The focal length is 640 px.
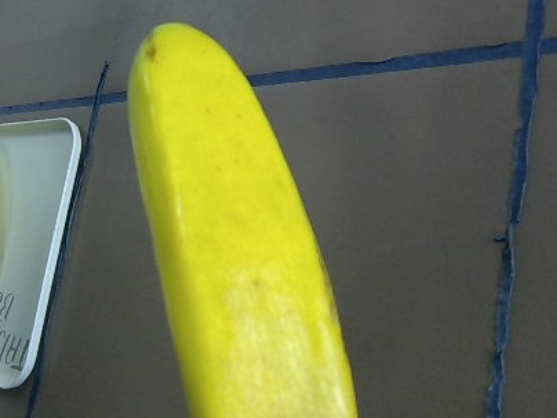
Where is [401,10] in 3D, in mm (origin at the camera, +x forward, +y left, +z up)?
(431, -82, 132)

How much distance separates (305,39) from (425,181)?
151mm

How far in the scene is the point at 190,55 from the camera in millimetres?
144

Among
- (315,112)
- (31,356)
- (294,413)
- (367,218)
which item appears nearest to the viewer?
(294,413)

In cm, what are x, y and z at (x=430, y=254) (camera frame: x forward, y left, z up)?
(38.2, -8.8, -2.6)

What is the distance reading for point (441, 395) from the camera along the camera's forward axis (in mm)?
360

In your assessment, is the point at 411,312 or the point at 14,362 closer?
the point at 411,312

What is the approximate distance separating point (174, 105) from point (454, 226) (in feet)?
0.898

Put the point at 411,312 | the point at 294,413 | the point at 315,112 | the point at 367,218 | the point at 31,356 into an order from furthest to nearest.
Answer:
the point at 31,356
the point at 315,112
the point at 367,218
the point at 411,312
the point at 294,413

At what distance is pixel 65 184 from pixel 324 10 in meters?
0.296

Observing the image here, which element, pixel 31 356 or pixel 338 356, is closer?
pixel 338 356

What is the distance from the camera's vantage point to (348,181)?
0.426 meters

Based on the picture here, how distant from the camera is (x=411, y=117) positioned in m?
0.409

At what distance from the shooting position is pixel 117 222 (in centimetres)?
55.4

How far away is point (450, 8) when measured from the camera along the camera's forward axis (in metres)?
0.411

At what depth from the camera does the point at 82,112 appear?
0.624m

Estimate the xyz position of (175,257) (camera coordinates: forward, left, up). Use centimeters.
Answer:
(12.4, 2.0, -0.9)

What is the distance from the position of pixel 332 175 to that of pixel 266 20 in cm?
15.2

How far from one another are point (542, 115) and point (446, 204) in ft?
0.232

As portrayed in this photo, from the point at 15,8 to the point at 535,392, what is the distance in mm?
706

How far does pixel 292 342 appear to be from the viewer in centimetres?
12.3

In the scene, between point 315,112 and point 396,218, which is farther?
point 315,112

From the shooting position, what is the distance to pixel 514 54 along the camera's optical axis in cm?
38.0
